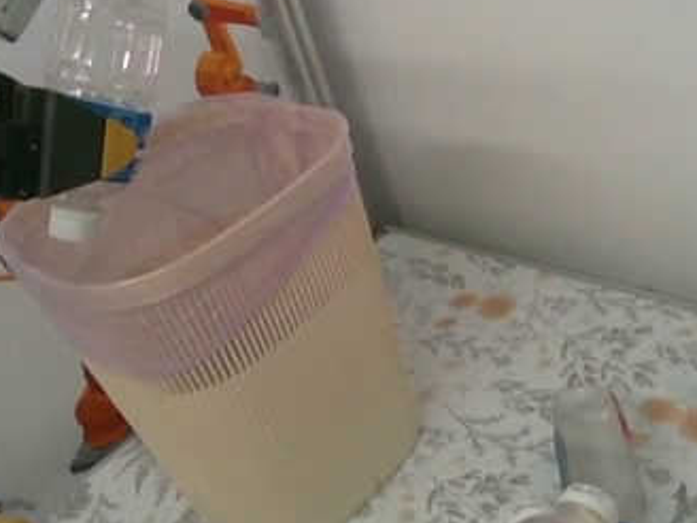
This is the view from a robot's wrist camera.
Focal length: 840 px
**Question:** Guess how far point x=647, y=73 is from the lens.
**Answer:** 0.735 m.

**Question:** What's the distance from my viewpoint to point x=30, y=275?
**Answer:** 0.563 m.

**Question:** Find the distance between point x=647, y=73 and point x=30, y=275.
**Answer:** 0.538 m.

